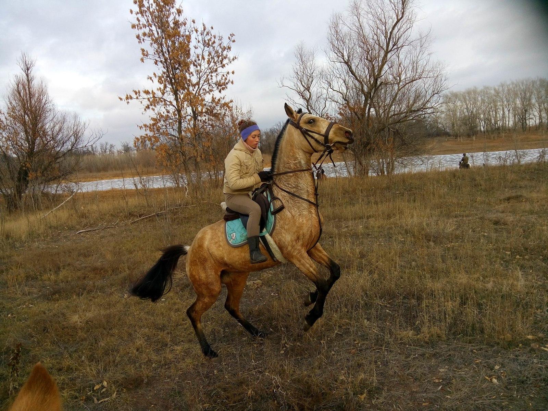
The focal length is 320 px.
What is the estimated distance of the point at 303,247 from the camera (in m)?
3.64

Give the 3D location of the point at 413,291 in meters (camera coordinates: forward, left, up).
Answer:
(4.67, -2.02, -1.24)

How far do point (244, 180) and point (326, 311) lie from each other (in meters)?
2.23

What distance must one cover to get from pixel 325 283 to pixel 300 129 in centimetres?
175

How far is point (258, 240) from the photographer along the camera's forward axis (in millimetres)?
3654

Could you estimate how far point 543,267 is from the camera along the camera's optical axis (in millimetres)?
4988

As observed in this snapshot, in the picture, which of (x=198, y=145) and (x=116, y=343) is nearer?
(x=116, y=343)

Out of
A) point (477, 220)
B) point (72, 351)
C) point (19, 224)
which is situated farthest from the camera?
point (19, 224)

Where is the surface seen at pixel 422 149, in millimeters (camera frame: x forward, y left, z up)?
(20500, -9382, 3568)

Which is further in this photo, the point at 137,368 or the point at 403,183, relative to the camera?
the point at 403,183

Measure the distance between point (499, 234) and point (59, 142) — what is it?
63.7ft

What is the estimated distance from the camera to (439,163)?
15.5 m

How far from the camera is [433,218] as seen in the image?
26.6 feet

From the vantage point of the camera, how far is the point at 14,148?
1594cm

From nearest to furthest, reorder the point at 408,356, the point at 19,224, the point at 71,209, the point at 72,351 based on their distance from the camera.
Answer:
1. the point at 408,356
2. the point at 72,351
3. the point at 19,224
4. the point at 71,209

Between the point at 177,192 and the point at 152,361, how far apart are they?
10867mm

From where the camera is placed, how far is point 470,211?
893 centimetres

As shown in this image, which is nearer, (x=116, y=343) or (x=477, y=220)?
(x=116, y=343)

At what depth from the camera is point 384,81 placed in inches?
654

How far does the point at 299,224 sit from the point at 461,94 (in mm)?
31853

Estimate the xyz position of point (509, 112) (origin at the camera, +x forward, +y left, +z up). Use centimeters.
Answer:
(2147, -1562, 619)

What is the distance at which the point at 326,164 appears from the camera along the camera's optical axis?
86.0 feet

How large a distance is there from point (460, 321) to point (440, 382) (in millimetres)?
1100
